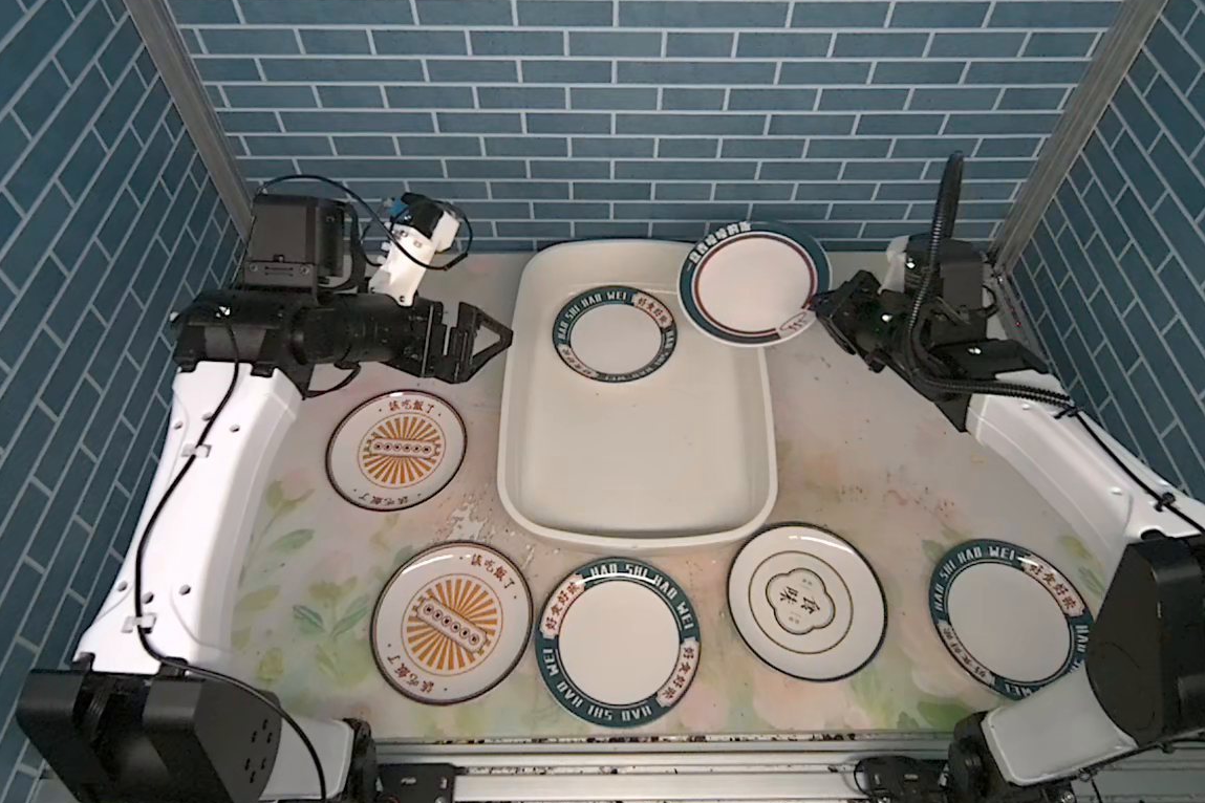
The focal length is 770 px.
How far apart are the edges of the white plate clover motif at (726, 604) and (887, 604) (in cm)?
18.2
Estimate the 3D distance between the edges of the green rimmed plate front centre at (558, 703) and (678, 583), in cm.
18.0
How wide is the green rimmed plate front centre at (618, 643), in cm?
17.9
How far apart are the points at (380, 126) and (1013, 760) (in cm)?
101.6
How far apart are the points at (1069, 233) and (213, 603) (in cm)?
115.4
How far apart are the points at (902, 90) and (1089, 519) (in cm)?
70.5
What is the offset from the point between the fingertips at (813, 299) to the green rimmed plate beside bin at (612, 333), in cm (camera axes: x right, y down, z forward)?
-22.8, 4.2, 23.7
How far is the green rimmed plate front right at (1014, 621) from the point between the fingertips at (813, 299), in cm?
42.8
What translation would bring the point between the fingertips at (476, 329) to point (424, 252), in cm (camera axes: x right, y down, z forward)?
-3.1, -6.6, -8.0
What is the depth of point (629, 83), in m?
1.034
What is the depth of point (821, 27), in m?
0.972
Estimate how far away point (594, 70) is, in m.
1.020
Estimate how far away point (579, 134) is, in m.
1.100
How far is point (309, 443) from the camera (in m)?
1.001
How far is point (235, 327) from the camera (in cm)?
49.2
